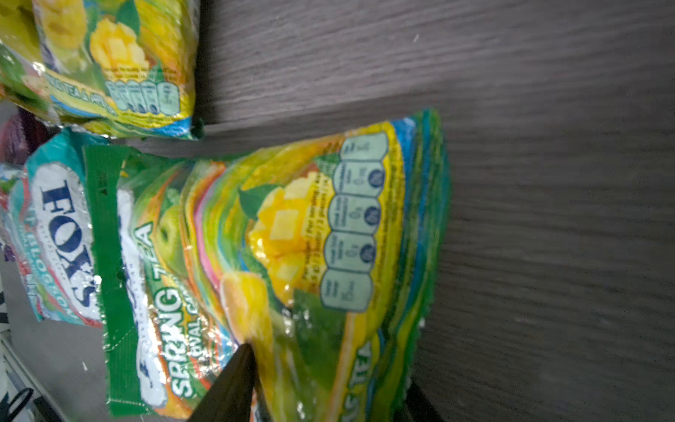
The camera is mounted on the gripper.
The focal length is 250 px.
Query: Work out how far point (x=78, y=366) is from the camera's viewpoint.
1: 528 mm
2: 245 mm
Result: 2
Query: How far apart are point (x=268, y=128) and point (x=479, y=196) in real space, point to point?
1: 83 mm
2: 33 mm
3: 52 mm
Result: 1
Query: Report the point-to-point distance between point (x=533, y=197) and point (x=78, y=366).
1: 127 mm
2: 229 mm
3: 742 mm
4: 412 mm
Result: 4
